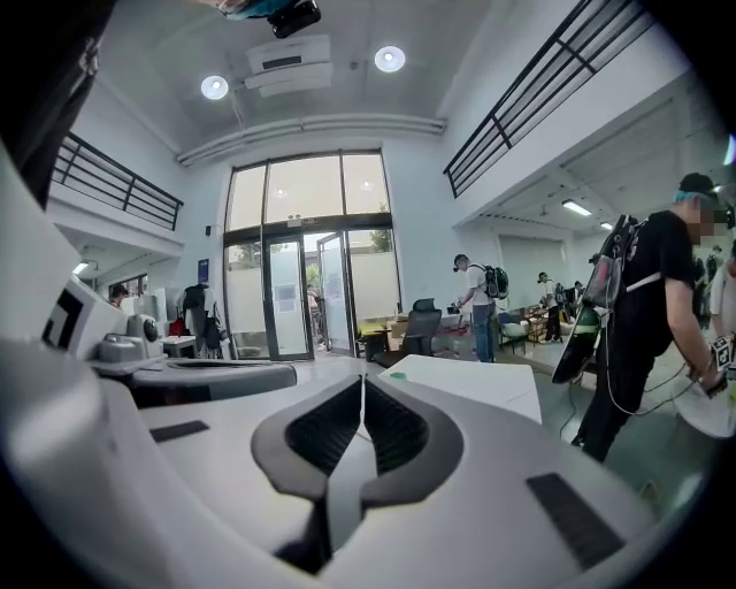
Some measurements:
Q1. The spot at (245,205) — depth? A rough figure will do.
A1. about 305 centimetres

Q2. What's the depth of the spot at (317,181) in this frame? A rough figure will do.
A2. about 323 centimetres

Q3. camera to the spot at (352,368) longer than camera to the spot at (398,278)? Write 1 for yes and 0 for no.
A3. 0

